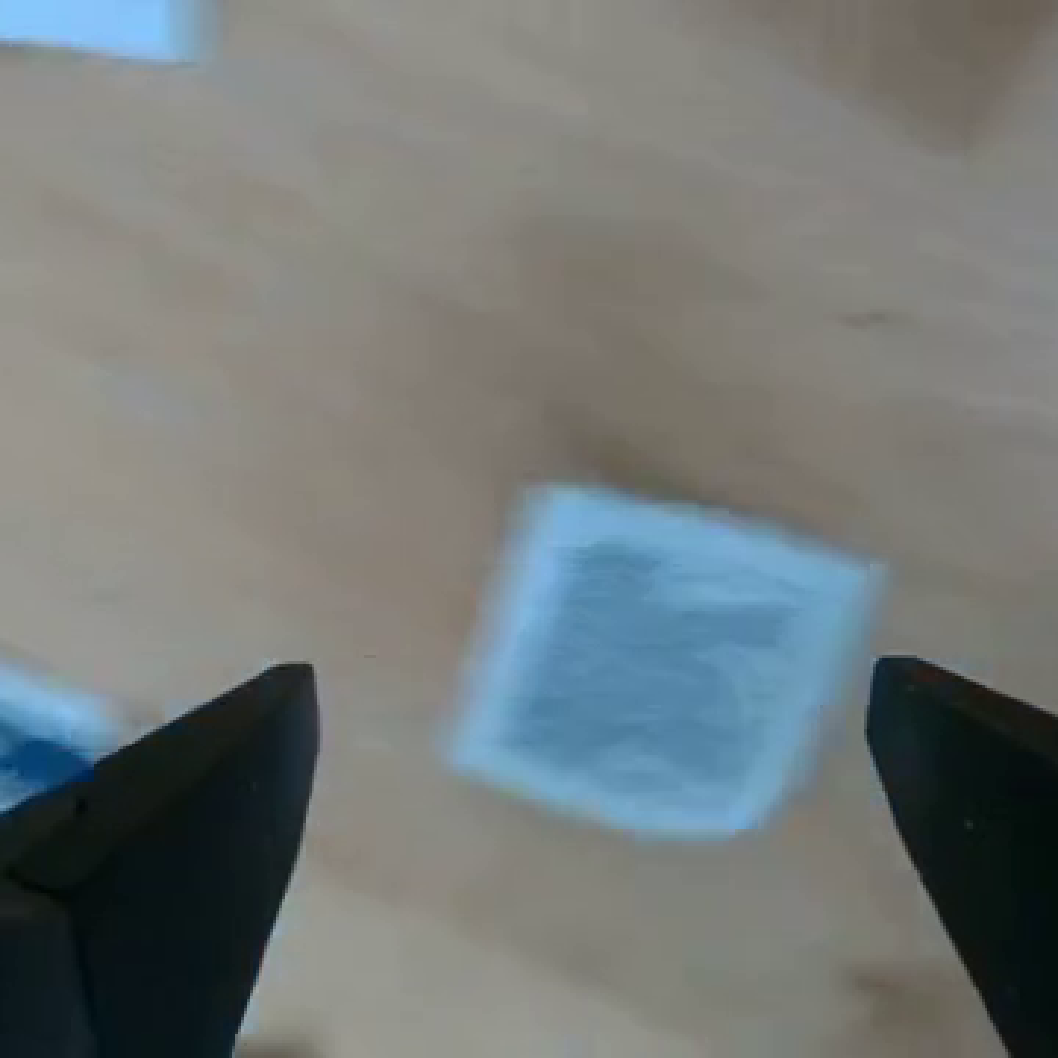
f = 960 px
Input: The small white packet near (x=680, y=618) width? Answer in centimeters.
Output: 5.5 centimeters
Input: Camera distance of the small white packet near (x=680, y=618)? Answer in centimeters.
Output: 14.6 centimeters
